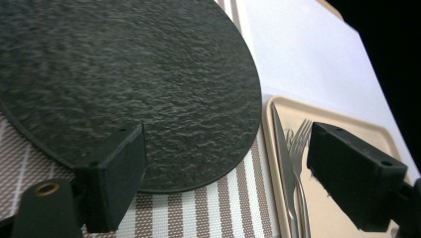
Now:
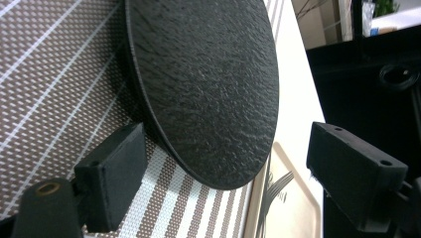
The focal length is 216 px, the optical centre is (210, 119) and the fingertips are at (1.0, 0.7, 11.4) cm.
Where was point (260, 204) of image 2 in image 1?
[281, 163]
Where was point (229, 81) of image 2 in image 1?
[178, 74]
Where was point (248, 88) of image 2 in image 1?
[208, 67]
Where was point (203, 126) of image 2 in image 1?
[159, 136]
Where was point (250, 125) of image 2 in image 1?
[226, 101]
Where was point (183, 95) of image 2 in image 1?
[122, 119]
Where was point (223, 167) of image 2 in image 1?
[199, 162]
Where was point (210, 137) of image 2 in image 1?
[171, 142]
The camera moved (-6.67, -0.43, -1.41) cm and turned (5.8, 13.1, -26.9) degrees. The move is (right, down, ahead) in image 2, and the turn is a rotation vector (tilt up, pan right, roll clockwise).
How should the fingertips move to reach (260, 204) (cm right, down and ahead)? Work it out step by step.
In image 1: (281, 163)
Lens distortion: small
Without the rotation = (281, 163) rotated by (-5.8, -13.1, 26.9) degrees = (200, 200)
Shift in x = 200 - 260 = -60 px
Pixels from centre = 200 - 210 = -10 px
Depth = (focal length * move right - pixels from centre * move ahead) / shift = (216 * (-6.67) - (-10) * (-1.41)) / (-60) = (-1440.72 - 14.1) / (-60) = -1454.82 / (-60) = 24.2 cm
Right of the camera = (x - centre x) * depth / focal length = (260 - 210) * 24.2 / 216 = 5.6 cm
Down from the camera = (y - centre y) * depth / focal length = (204 - 119) * 24.2 / 216 = 9.5 cm
Offset = (right, down, depth) - fingertips = (5.6, 9.5, 24.2) - (1.0, 0.7, 11.4) = (4.6, 8.8, 12.8) cm
If I closed now, would that point be between the fingertips? no
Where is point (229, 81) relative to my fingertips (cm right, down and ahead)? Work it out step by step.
In image 1: (178, 74)
Lens distortion: small
Without the rotation = (178, 74) rotated by (-5.8, -13.1, 26.9) degrees = (148, 73)
Shift in x = 148 - 229 = -81 px
Pixels from centre = 148 - 210 = -62 px
Depth = (focal length * move right - pixels from centre * move ahead) / shift = (216 * (-6.67) - (-62) * (-1.41)) / (-81) = (-1440.72 - 87.42) / (-81) = -1528.14 / (-81) = 18.9 cm
Right of the camera = (x - centre x) * depth / focal length = (229 - 210) * 18.9 / 216 = 1.7 cm
Down from the camera = (y - centre y) * depth / focal length = (81 - 119) * 18.9 / 216 = -3.3 cm
Offset = (right, down, depth) - fingertips = (1.7, -3.3, 18.9) - (1.0, 0.7, 11.4) = (0.7, -4.0, 7.5) cm
If I closed now, would that point be between the fingertips? no
